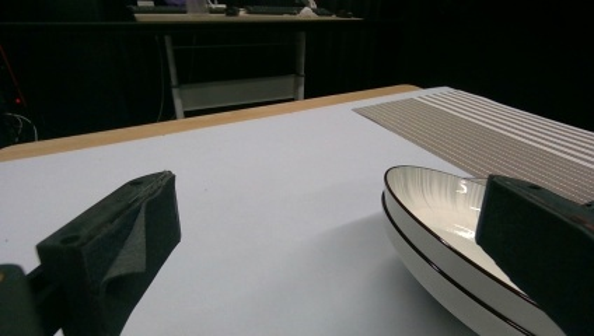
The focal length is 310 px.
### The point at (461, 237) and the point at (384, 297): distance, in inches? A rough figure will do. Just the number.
4

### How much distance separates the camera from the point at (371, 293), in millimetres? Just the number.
216

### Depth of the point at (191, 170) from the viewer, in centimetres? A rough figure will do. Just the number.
35

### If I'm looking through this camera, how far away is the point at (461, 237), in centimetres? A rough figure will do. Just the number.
25

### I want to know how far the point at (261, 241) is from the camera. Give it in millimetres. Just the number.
255

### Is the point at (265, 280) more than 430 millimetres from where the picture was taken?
No.

